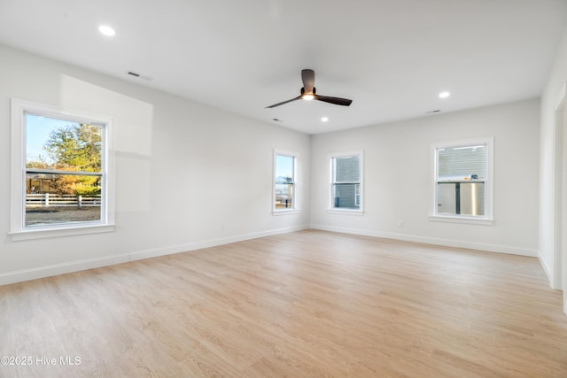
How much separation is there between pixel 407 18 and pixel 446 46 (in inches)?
32.1

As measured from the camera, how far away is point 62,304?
2.61m

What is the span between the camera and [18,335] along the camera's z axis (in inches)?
81.6

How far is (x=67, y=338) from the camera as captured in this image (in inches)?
80.2

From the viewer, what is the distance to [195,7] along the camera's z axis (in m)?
2.44

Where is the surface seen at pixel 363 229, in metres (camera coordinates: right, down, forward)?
(2.05, 1.04, 6.74)

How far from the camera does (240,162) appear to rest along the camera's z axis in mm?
5898

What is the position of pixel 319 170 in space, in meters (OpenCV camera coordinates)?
(1.04, -0.54, 7.66)

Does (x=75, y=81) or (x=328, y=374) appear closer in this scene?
(x=328, y=374)

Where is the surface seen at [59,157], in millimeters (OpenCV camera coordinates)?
(-3064, -437, 3615)

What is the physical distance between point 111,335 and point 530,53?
5215 mm

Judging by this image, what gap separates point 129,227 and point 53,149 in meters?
1.46

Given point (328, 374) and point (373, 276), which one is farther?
point (373, 276)

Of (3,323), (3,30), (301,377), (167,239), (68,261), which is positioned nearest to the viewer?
(301,377)

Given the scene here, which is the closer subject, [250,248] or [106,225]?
[106,225]

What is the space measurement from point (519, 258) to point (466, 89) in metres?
3.02

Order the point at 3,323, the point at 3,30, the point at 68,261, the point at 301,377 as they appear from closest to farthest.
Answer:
1. the point at 301,377
2. the point at 3,323
3. the point at 3,30
4. the point at 68,261

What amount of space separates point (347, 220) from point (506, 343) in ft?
16.6

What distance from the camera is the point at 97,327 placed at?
2.21m

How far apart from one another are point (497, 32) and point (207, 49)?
3.15m

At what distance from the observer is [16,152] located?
320 centimetres

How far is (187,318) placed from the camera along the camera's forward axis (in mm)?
2379

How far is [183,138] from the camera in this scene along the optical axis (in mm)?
4863
